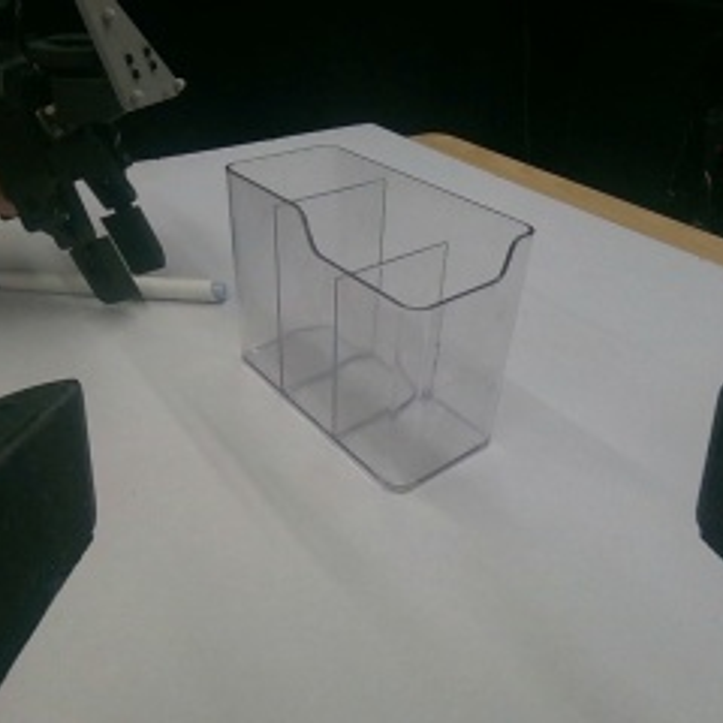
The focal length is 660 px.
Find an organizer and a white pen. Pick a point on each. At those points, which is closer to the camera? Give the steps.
Organizer: at (344, 326), depth: about 25.2 cm
White pen: at (34, 281), depth: about 39.4 cm
Depths: 25.2 < 39.4
Answer: organizer
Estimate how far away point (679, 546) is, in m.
0.247
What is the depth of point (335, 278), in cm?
24.3
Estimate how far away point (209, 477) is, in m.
0.272
